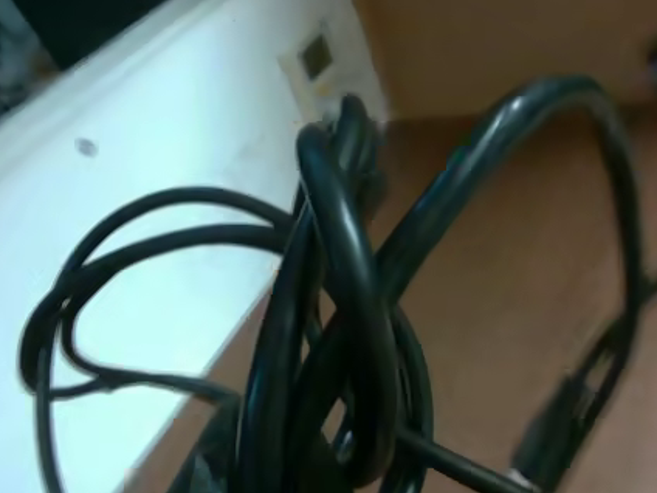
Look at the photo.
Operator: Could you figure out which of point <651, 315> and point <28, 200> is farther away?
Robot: Point <651, 315>.
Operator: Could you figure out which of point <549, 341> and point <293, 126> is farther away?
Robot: Point <293, 126>.
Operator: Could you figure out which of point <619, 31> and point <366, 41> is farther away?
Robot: Point <366, 41>.
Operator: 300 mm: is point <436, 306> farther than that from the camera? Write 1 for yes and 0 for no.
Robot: 1
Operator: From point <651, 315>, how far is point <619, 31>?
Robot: 440 mm.
